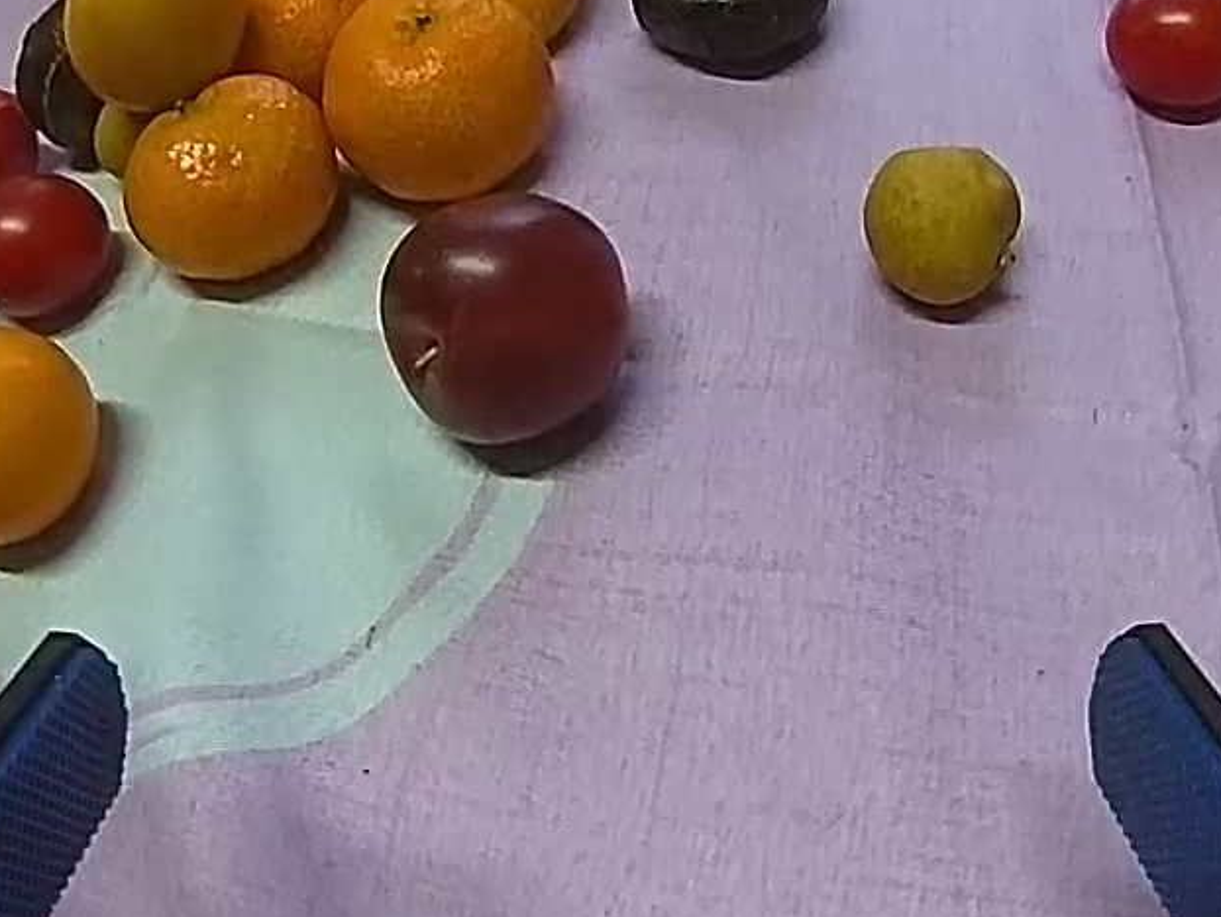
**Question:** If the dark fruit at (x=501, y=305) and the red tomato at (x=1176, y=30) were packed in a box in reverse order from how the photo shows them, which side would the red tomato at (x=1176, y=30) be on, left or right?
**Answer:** left

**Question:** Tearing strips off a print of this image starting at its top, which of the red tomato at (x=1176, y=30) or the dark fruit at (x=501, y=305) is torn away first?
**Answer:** the red tomato

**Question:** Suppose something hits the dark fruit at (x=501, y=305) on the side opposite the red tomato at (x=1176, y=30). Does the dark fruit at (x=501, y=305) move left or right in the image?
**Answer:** right

